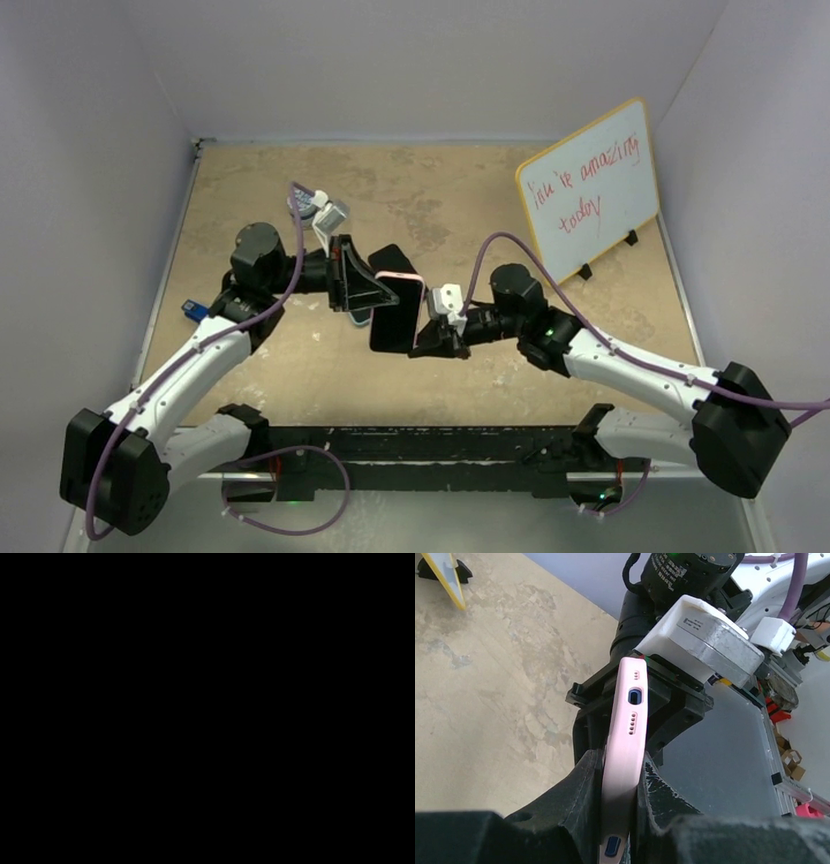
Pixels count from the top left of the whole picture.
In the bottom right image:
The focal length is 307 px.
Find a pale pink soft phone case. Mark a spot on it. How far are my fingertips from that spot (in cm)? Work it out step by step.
Where the fingertips would meet: at (619, 756), depth ~ 14.8 cm
Pale pink soft phone case: at (629, 717), depth ~ 11.4 cm
Forward = object depth - fingertip depth = 11.4 - 14.8 = -3.4 cm
Right of the fingertips ~ 0.5 cm
Down from the fingertips ~ -2.0 cm
Straight-line distance = sqrt(forward**2 + right**2 + down**2) = sqrt((-3.4)**2 + 0.5**2 + (-2.0)**2) = 4.0 cm
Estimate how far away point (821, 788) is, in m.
2.602
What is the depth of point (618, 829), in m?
0.107
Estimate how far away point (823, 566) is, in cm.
37.0
